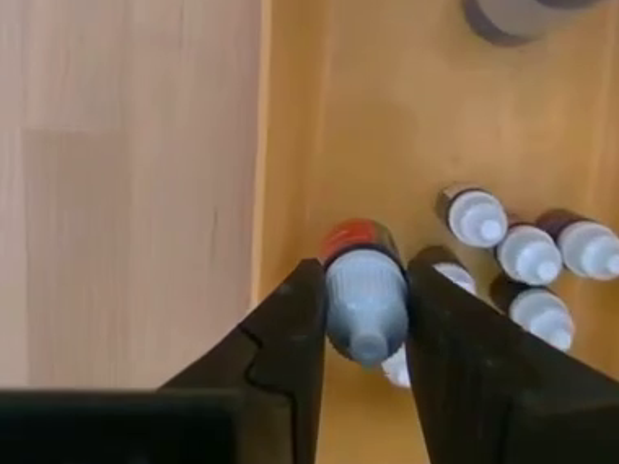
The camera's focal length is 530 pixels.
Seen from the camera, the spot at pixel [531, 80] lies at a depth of 19 cm.
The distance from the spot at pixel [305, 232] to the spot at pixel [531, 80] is 10 cm.
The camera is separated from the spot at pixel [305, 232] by 21 cm.
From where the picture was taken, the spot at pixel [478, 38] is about 19 cm away.
